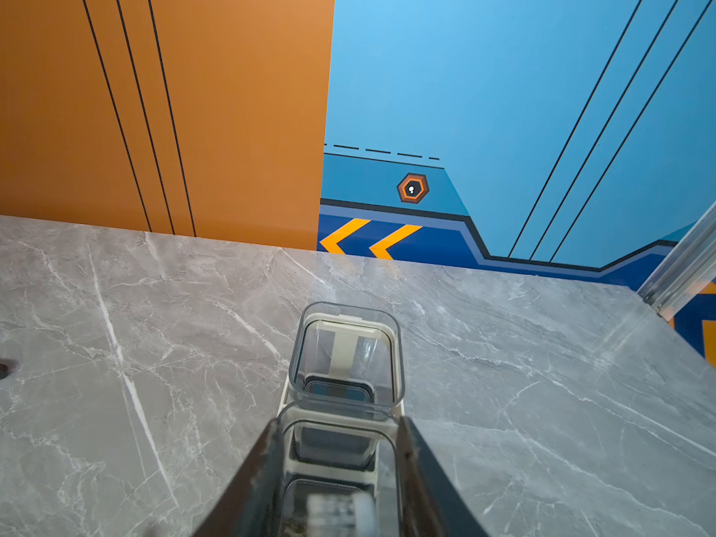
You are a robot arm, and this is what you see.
measured depth of pixel (x=34, y=520) ... 19.9 cm.
measured depth of pixel (x=490, y=274) ... 50.4 cm.
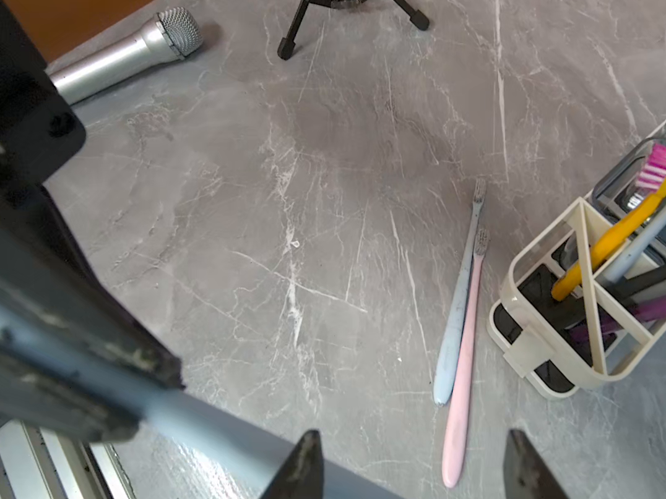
measured depth of pixel (x=499, y=281) ... 33.7 cm.
measured depth of pixel (x=98, y=135) ... 50.0 cm.
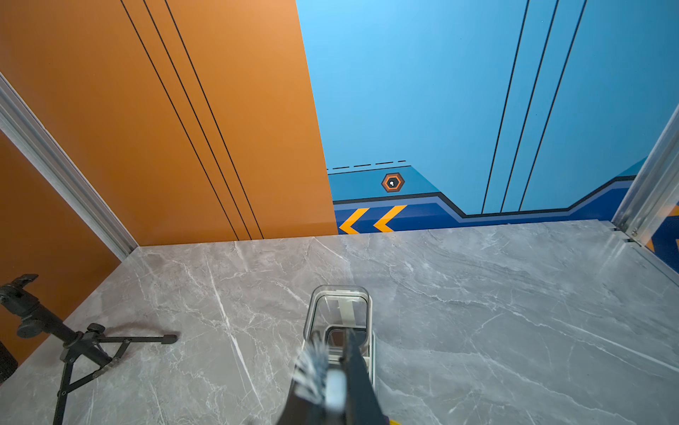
measured depth of pixel (x=572, y=35) ... 34.4 cm.
measured depth of pixel (x=119, y=295) ... 53.4 cm.
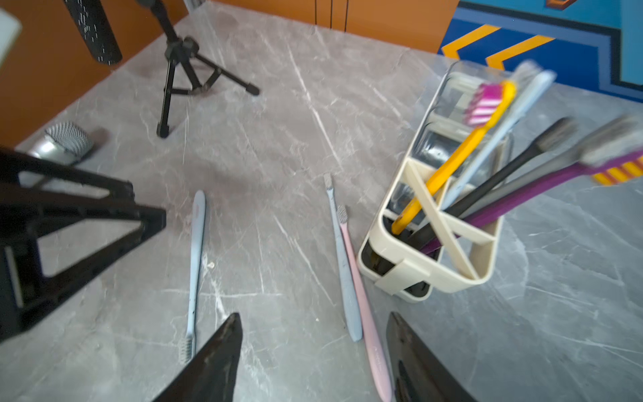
measured depth of pixel (x=556, y=389) ... 20.8 cm.
measured depth of pixel (x=46, y=75) ... 40.6 cm.
